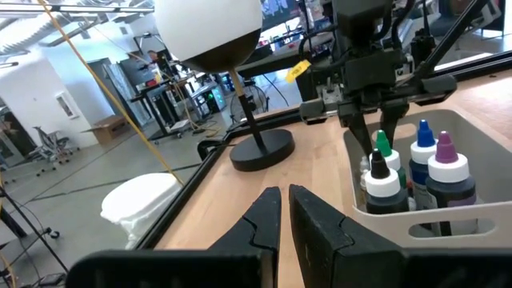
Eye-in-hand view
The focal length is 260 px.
<question>Would a gripper nudging the small bottle at pixel (424, 147) straight to the image's closest side edge push it right or left?</question>
<answer>right</answer>
<question>To back away from the white cap at pixel (452, 172), should the gripper move toward the left or right side of the image?</question>
<answer>left</answer>
